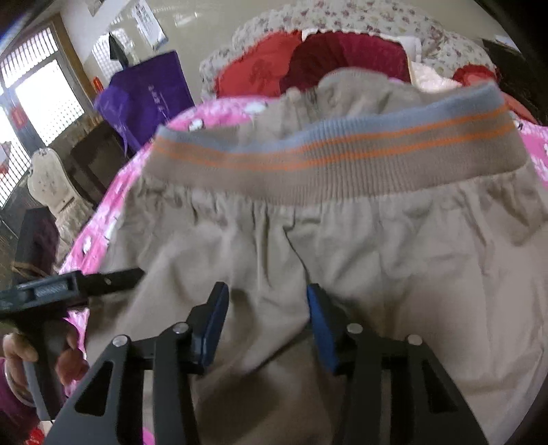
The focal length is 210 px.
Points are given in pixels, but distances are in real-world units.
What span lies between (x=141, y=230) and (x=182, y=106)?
0.547 meters

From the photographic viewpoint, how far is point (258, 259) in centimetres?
13.4

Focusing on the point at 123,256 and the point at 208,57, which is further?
the point at 208,57

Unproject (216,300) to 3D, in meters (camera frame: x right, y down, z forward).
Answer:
(-0.022, 0.032, 0.094)

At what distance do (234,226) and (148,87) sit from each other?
1.986 ft

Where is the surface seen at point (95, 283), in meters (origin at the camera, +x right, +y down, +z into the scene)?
(-0.138, 0.041, 0.127)

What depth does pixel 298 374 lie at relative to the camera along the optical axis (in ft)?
0.289

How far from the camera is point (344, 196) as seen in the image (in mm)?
129

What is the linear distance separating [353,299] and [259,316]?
0.177 feet

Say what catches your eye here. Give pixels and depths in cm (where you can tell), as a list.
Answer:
- grey-and-orange ribbed waistband [328, 144]
- beige trousers [342, 259]
- red cushions [308, 65]: 47.7 cm

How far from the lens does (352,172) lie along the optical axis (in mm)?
126

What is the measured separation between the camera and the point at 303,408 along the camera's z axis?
0.247 ft

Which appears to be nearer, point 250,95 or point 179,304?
point 179,304

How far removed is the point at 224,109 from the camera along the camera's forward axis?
12.15 inches

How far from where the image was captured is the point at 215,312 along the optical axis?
0.087 metres

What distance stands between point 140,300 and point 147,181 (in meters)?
0.126

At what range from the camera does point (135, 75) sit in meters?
0.386

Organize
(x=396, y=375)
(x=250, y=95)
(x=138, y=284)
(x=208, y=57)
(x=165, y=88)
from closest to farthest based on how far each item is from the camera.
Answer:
(x=396, y=375) < (x=138, y=284) < (x=165, y=88) < (x=250, y=95) < (x=208, y=57)
